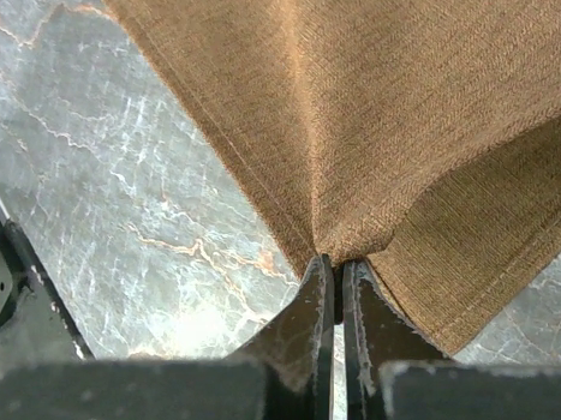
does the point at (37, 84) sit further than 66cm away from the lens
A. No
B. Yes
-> A
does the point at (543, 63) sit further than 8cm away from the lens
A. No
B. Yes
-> B
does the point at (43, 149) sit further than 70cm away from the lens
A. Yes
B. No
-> B
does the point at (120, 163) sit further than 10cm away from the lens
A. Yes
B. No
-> A
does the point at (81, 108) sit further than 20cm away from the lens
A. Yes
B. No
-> A
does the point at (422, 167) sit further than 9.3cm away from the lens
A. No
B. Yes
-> B
